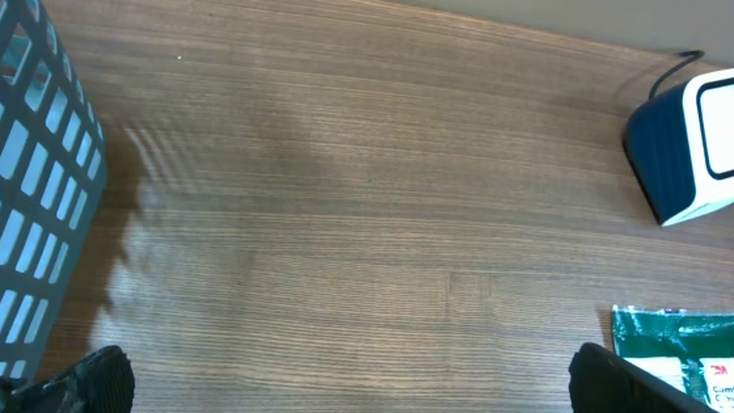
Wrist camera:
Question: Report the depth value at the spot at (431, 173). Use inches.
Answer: Around 15.5 inches.

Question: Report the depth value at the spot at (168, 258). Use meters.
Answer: The depth is 0.325 meters.

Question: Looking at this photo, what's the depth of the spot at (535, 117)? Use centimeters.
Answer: It's about 43.8 centimeters away.

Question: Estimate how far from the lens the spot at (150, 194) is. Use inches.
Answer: The depth is 13.4 inches.

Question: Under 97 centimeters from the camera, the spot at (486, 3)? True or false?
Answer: true

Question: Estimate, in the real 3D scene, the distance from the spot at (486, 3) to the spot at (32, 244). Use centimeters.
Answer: Best guess: 45.5 centimeters.

